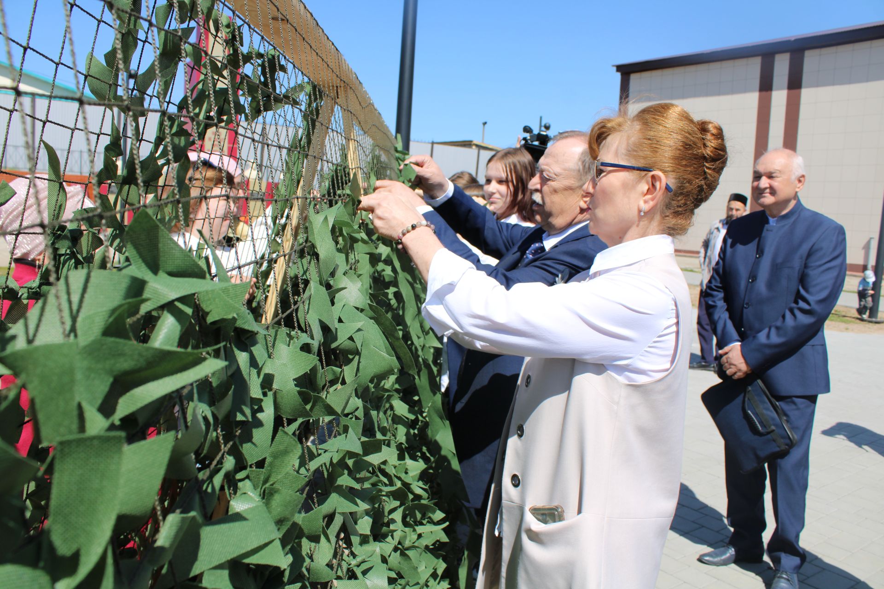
Of the blue suit sleeve seen at (533, 271) and point (788, 371), the one sitting further away is point (788, 371).
Looking through the camera, the man with white mustache seen at (516, 265) is about 2.37 m away.
In camera coordinates, the leather dress shoe seen at (728, 556) has a depth of 3.05 m.
The estimated distance from the man with white mustache seen at (516, 265) to the leather dress shoe seen at (728, 556) is 1.50 m.
